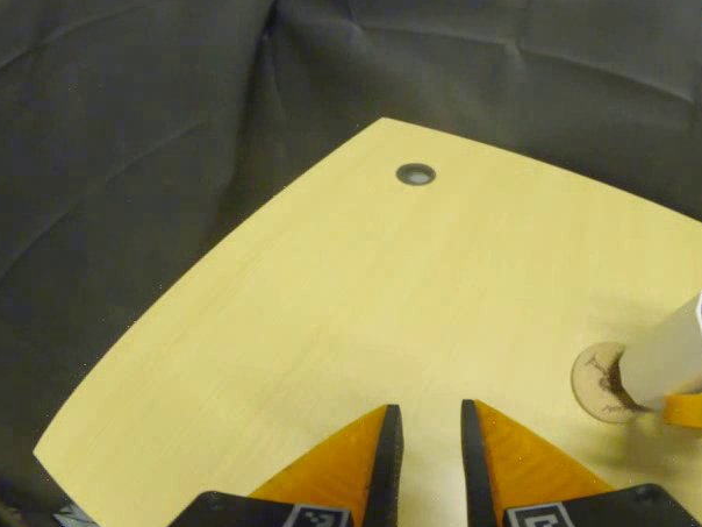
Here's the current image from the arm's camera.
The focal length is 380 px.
farther object (the spot at (x=671, y=135) | the spot at (x=465, y=6)): The spot at (x=465, y=6).
far object the spot at (x=317, y=16) vs the spot at (x=316, y=198): The spot at (x=317, y=16).
the spot at (x=317, y=16) ↔ the spot at (x=671, y=135) distance: 76.8 cm.
true distance the spot at (x=584, y=357) to the spot at (x=316, y=198): 37.6 cm.
the spot at (x=414, y=42) z distance from camera: 58.8 cm.
camera range to the spot at (x=584, y=357): 28.2 cm.
depth to the spot at (x=467, y=242): 40.3 cm.
